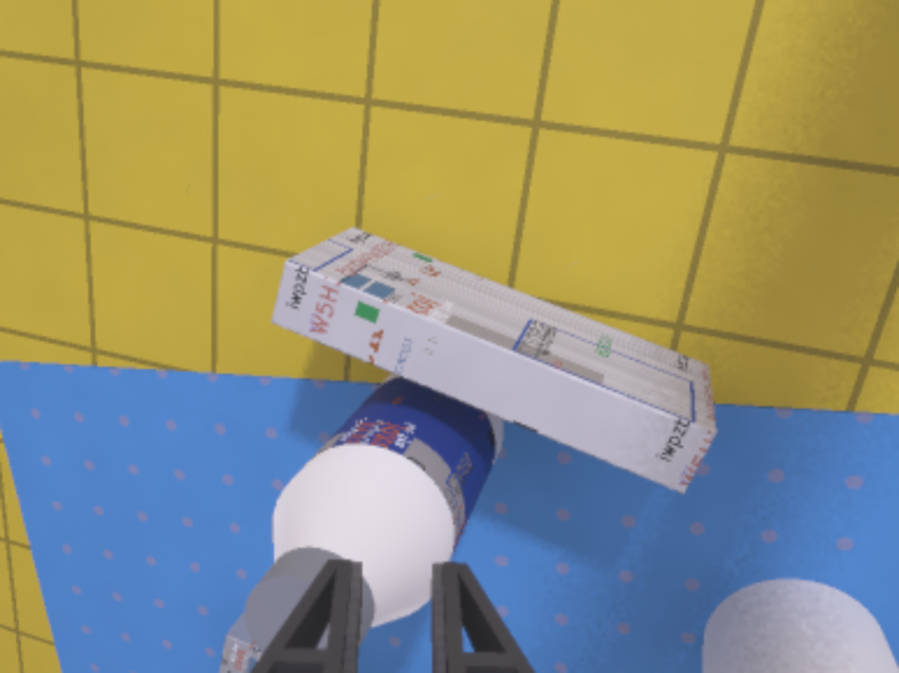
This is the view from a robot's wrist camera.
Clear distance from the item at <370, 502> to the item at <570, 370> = 15 mm
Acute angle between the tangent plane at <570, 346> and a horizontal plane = 90 degrees
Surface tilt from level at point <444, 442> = 90 degrees
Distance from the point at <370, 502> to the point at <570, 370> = 68 mm
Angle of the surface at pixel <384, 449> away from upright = 0 degrees
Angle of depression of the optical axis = 67 degrees
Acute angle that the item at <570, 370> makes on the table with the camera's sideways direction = 18 degrees
